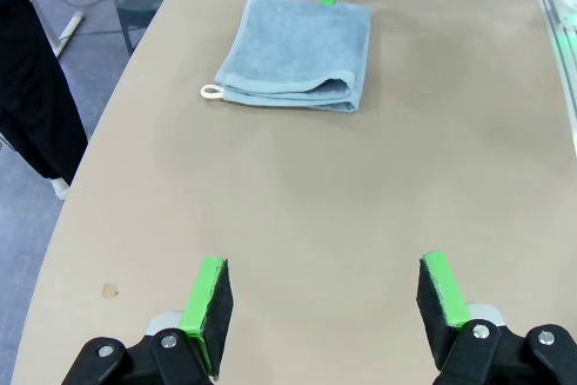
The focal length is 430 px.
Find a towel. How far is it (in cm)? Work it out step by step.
Location: (297, 54)
Edges: (232, 49), (365, 60)
Size in the image = √((365 - 232)² + (60 - 49)²) = 133 px
Real size ≈ 17.8 cm
Distance = focal length × real size / size in the image = 430 × 17.8 / 133 = 57.5 cm
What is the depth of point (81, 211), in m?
0.436
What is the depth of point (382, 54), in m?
0.538
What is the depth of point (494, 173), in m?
0.447
